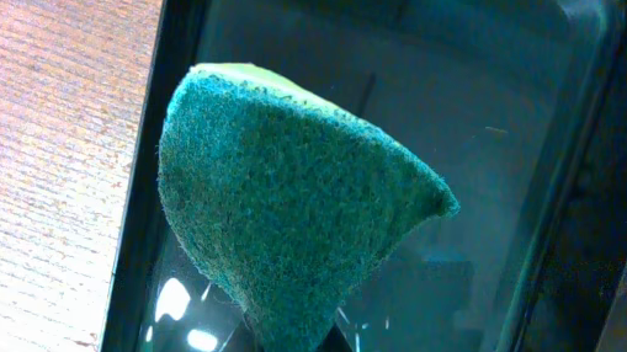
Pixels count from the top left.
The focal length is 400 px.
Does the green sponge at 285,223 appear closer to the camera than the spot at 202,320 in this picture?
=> yes
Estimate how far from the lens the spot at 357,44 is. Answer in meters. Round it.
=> 0.18 m
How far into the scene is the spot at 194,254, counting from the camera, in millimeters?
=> 81 mm
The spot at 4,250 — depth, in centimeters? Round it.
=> 17 cm
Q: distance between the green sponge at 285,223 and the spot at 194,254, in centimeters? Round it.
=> 2 cm
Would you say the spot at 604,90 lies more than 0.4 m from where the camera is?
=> no
